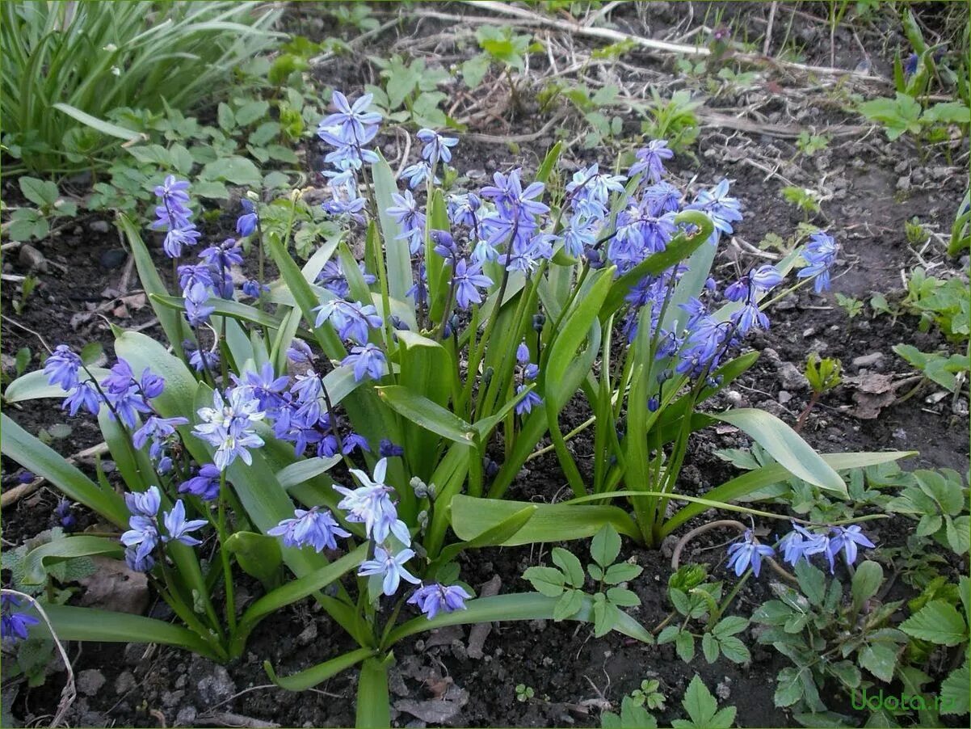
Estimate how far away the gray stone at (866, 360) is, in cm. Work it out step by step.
Edge pixels: (852, 365), (884, 355)
True size ≈ 2.4 cm
Apparent size = √((884 − 852)² + (365 − 355)²) = 34 px
Focal length ≈ 830 px
Distance = focal length × true size ÷ apparent size = 830 × 2.4 ÷ 34 = 58.6 cm
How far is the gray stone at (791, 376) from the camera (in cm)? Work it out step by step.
Edge pixels: (777, 377), (805, 377)
True size ≈ 1.9 cm
Apparent size = 805 − 777 = 28 px
Distance = focal length × true size ÷ apparent size = 830 × 1.9 ÷ 28 = 56.3 cm
